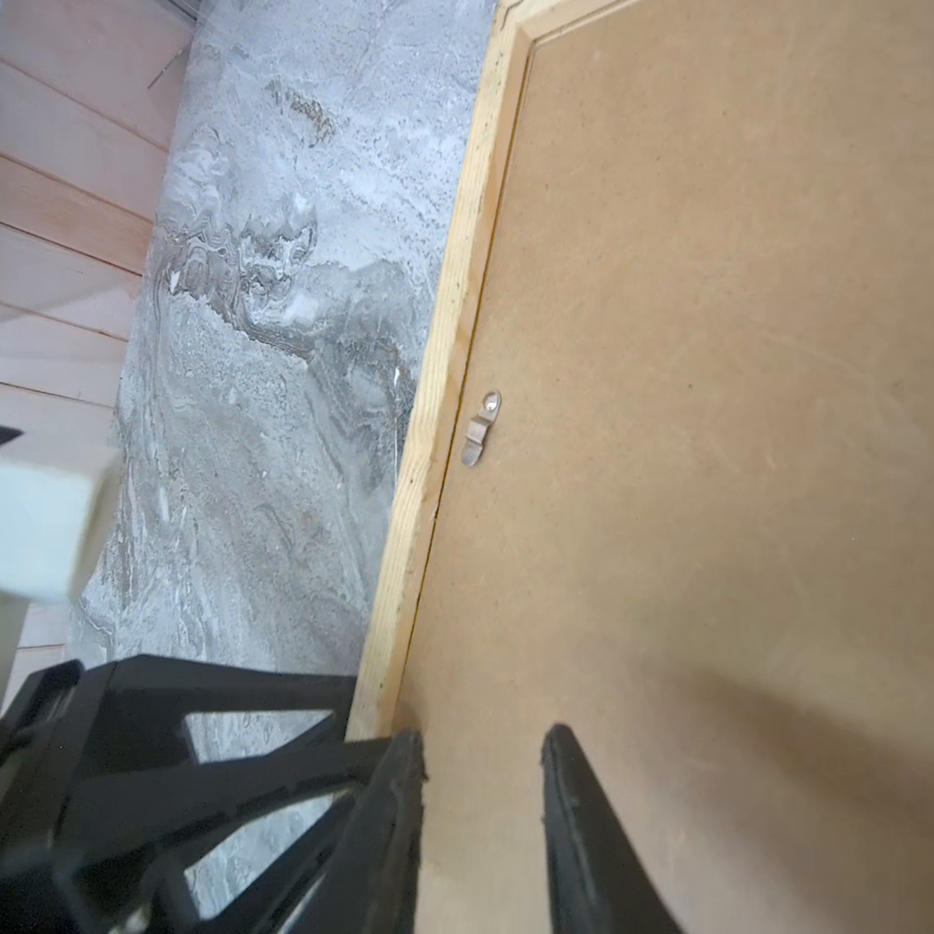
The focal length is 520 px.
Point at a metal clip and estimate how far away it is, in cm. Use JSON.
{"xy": [482, 419], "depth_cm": 16.8}
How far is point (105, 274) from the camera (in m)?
0.542
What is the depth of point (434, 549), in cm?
17.5
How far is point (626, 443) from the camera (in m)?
0.133
